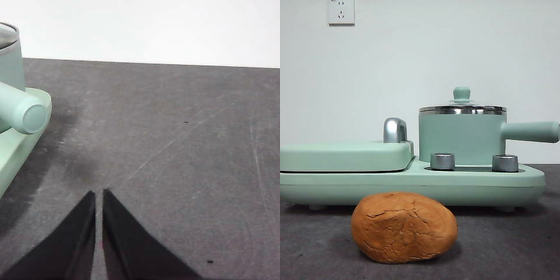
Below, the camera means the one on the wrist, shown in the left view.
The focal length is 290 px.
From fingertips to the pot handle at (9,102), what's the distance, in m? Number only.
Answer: 0.140
